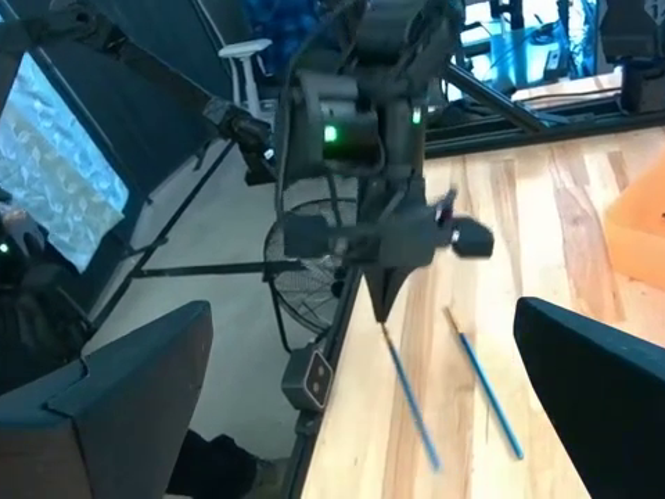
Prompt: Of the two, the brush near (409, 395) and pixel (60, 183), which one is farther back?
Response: pixel (60, 183)

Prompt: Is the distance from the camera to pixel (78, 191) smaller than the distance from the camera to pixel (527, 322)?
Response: No.

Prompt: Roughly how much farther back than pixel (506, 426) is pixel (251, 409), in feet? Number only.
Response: 3.7

